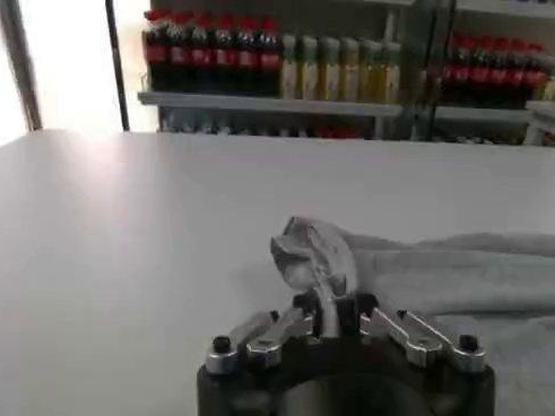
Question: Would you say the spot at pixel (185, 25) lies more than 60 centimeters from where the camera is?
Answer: Yes.

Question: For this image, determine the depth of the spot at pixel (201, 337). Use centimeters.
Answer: 20 centimeters.

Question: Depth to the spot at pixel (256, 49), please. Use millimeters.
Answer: 1223 millimeters.

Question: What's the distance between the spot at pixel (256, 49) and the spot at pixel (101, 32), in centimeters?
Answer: 93 centimeters.

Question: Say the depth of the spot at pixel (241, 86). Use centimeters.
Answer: 127 centimeters.

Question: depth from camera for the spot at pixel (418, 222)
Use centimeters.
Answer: 34 centimeters.

